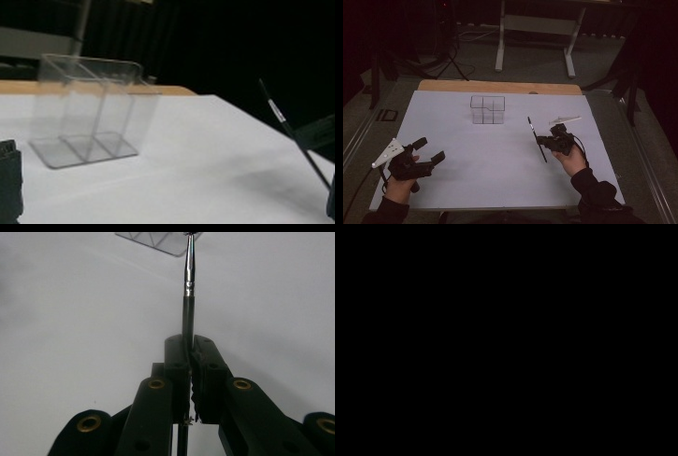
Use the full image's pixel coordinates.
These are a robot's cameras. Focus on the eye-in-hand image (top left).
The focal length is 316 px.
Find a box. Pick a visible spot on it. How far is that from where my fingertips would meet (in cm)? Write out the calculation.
Where the fingertips would meet: pixel (171, 163), depth ≈ 11.4 cm
Box: pixel (87, 109), depth ≈ 31.0 cm
Ahead = object depth - fingertip depth = 31.0 - 11.4 = 19.6 cm
Right of the fingertips ≈ -6.6 cm
Down from the fingertips ≈ -4.0 cm
Distance = √(ahead² + right² + down²) = √(19.6² + (-6.6)² + (-4.0)²) = 21.1 cm
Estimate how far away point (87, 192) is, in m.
0.310
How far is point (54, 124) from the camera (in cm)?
30.6
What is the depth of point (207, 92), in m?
1.570
